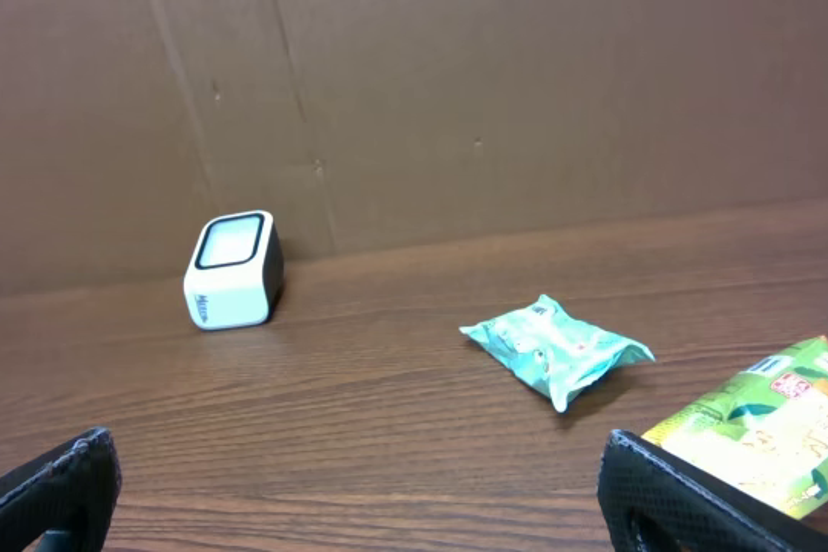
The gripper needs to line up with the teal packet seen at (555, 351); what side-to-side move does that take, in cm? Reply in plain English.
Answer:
The arm's lateral step to align the jaws with the teal packet seen at (555, 351) is 13.9 cm to the right.
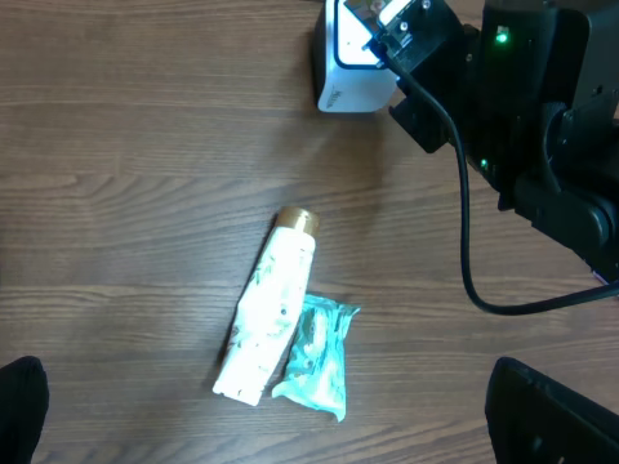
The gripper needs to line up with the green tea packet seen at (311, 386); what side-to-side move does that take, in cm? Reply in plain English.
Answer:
The arm's lateral step to align the jaws with the green tea packet seen at (311, 386) is 5.2 cm to the right.
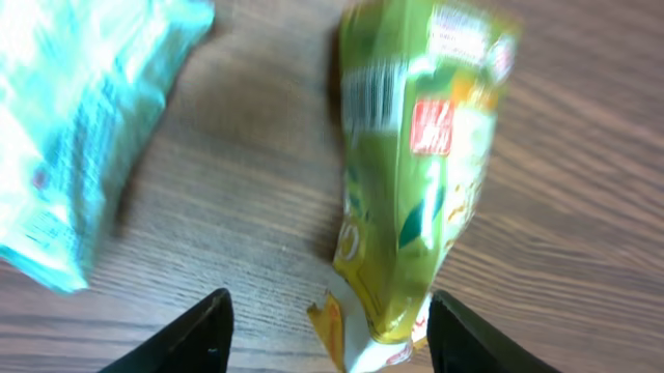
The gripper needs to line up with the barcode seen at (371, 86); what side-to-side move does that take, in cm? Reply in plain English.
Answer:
The arm's lateral step to align the jaws with the barcode seen at (371, 86) is 1.3 cm to the right.
